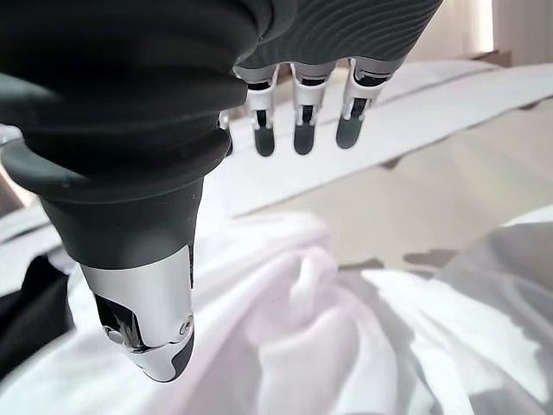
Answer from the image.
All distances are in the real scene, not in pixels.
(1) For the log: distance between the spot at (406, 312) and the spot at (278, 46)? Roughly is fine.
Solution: About 175 mm, straight-line.
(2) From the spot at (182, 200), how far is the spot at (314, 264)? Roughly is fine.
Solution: Best guess: 204 mm.
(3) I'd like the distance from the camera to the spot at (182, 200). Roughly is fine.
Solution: Around 65 mm.
